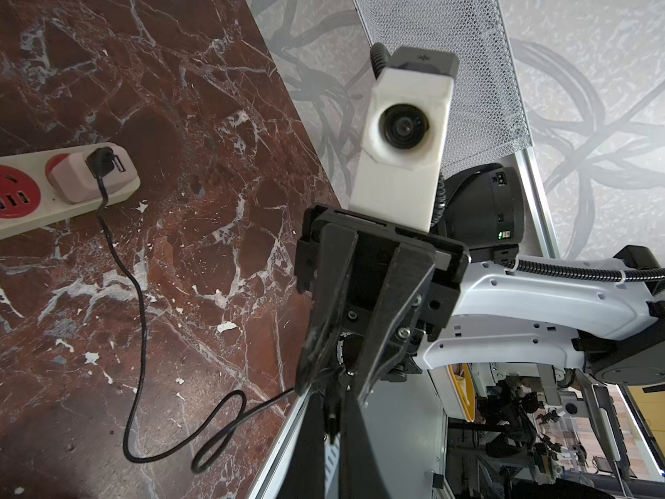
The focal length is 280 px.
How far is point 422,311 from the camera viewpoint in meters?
0.168

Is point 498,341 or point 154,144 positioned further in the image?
point 498,341

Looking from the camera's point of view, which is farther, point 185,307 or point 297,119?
point 297,119

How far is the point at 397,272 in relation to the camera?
0.135m

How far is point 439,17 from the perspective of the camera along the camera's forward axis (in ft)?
1.532

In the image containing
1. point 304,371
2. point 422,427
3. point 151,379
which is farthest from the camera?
point 422,427

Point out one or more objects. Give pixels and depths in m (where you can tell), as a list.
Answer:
- power strip (28, 207): 0.201 m
- thin black cable (143, 311)

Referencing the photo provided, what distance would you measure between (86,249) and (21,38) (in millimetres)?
186

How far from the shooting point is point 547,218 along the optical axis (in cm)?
57.8

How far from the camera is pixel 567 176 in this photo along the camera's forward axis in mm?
551

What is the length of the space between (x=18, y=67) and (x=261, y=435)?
42.5 centimetres

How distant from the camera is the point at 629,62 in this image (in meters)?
0.452

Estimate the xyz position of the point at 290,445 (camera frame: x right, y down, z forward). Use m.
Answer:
(-0.058, 0.250, 0.380)

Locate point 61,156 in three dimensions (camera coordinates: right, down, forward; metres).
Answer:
(-0.222, -0.071, 0.223)

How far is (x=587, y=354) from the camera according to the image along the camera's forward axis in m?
0.317

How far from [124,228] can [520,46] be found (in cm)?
65.6

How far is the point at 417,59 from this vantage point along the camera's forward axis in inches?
4.75

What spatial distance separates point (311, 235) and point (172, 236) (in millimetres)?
223
